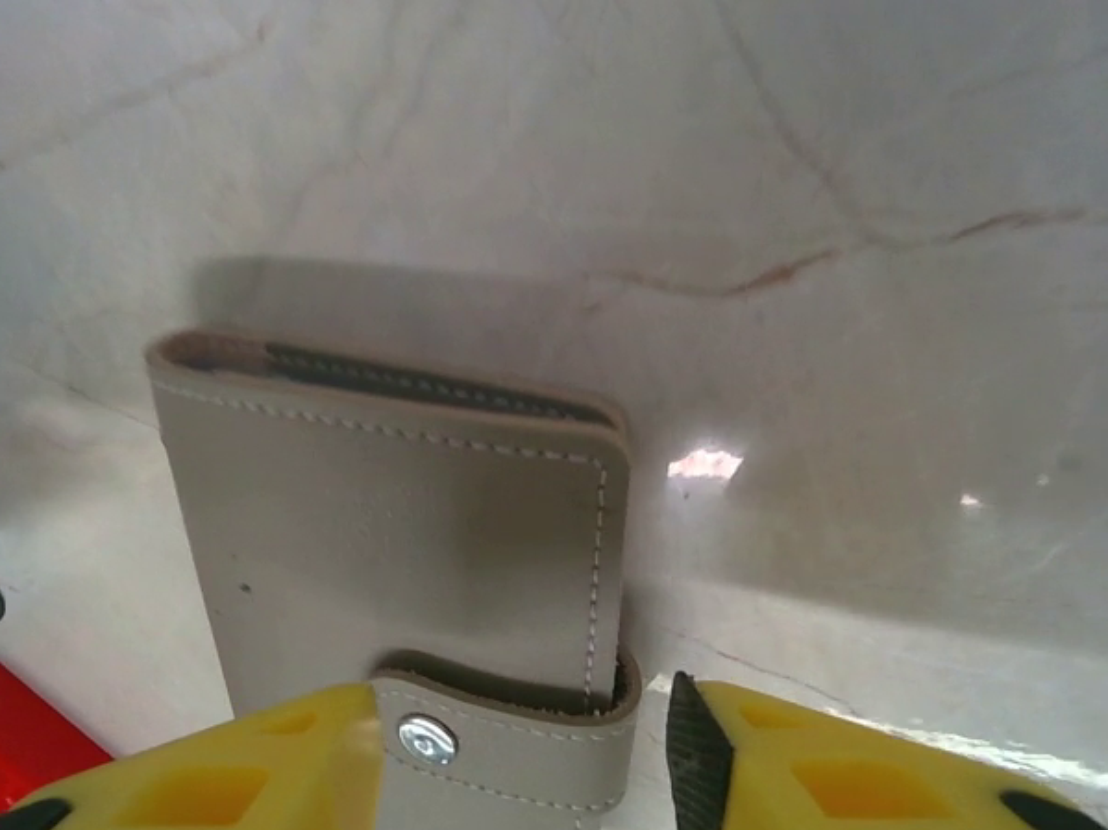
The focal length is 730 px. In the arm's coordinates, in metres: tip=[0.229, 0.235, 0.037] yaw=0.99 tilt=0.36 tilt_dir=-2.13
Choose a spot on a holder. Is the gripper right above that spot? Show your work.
Holder: at (413, 537)
Where the gripper would land: (552, 665)
Offset right in the image: about -0.019 m
Offset up in the image: about 0.018 m
Image right, in the arm's axes = (cos(yaw), sin(yaw)) = (cos(0.99), sin(0.99)) = (0.549, 0.836)
Image up, in the arm's axes = (-sin(yaw), cos(yaw)) = (-0.836, 0.549)
Move = offset right * image right + offset up * image up = -0.019 * (0.549, 0.836) + 0.018 * (-0.836, 0.549) = (-0.025, -0.006) m
New position = tip + move = (0.229, 0.235) + (-0.025, -0.006) = (0.204, 0.229) m
Length of the move = sqrt((-0.025)^2 + (-0.006)^2) = 0.026 m
Lined up (within 0.02 m)? 0.026 >= 0.02, so no
